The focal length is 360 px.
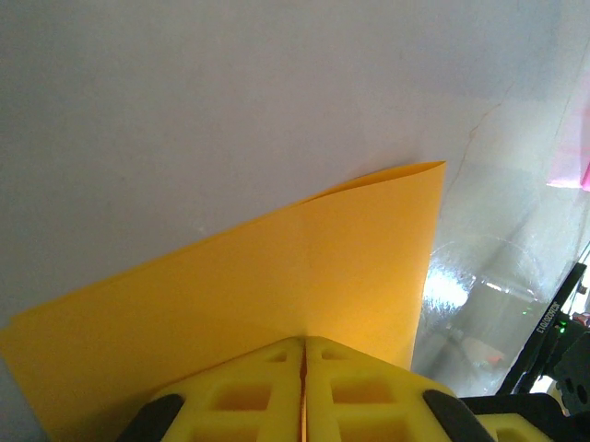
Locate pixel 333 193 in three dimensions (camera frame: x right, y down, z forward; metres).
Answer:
(0.009, -0.006, 0.082)

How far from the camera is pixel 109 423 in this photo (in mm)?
64

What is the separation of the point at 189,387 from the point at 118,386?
0.040 ft

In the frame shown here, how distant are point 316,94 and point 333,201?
2.4 centimetres

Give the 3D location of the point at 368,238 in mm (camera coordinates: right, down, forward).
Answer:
(19, 5, 96)

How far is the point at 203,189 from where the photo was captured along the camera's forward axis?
60 mm

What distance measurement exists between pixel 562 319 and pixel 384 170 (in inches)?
14.85

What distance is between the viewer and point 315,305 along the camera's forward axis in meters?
0.091

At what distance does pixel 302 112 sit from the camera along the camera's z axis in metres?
0.069

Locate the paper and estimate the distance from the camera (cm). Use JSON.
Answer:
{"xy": [277, 267], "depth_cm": 7.8}

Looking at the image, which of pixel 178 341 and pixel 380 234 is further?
pixel 380 234

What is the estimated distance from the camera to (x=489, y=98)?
0.400ft

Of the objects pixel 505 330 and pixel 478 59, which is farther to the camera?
pixel 505 330

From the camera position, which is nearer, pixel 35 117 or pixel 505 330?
pixel 35 117

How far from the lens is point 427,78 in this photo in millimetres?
93

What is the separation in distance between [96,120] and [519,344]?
1.277ft

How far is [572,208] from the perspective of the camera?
11.22 inches

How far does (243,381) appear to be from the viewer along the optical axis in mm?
71
